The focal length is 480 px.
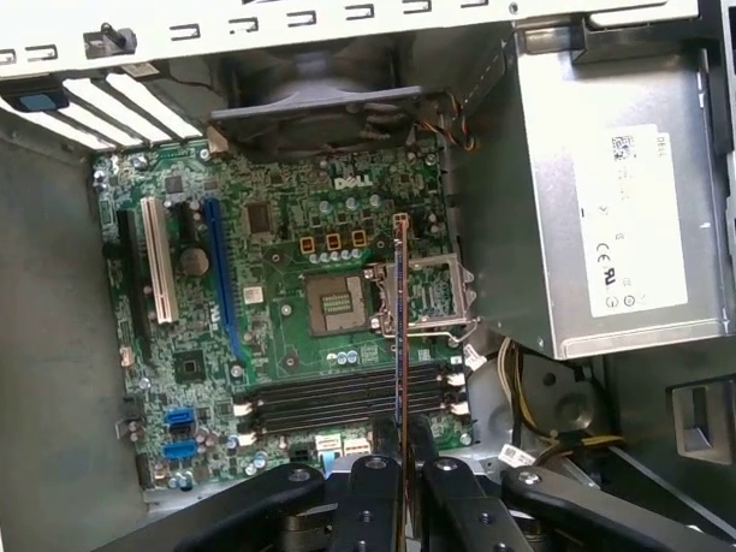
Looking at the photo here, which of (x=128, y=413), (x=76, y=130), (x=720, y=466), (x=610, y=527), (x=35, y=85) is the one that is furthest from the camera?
(x=128, y=413)

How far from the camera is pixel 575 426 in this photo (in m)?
0.360

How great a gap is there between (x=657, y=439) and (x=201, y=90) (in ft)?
1.066

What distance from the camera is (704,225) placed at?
203mm

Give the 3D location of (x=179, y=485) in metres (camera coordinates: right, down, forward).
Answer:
(-0.136, 0.151, 0.339)

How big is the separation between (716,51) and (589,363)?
22.9 centimetres

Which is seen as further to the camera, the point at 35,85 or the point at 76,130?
the point at 76,130

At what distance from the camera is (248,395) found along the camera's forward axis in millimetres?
331

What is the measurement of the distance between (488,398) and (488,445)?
36 millimetres

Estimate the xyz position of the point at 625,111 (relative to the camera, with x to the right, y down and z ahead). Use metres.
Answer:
(0.109, -0.070, 0.200)

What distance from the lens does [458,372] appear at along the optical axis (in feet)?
1.071

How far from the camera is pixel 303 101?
0.643ft

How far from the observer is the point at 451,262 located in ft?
1.052

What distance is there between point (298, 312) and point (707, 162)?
250 mm

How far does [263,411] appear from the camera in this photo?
0.336 m

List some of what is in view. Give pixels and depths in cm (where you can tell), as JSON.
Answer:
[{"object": "green motherboard", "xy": [284, 206], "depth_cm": 33.8}, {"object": "ram", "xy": [399, 338]}, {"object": "power supply", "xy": [607, 194], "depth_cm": 20.1}]

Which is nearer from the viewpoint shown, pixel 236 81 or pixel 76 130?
pixel 236 81

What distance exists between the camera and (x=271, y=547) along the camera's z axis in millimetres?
100
